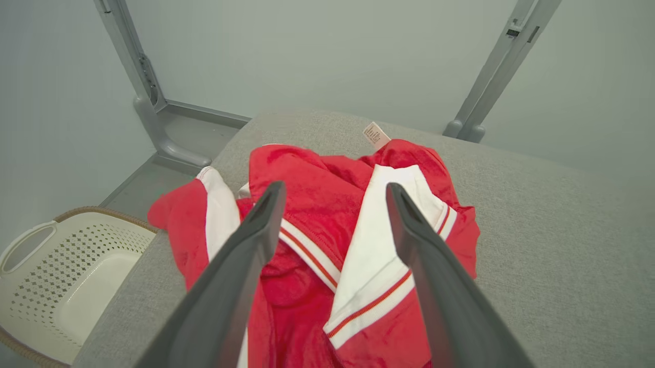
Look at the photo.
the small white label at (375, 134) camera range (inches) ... 12
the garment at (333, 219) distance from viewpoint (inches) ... 8
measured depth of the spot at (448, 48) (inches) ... 23
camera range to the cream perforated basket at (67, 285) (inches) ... 20
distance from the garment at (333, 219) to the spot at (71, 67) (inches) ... 23
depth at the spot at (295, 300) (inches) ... 8
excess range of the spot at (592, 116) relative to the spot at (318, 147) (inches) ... 9
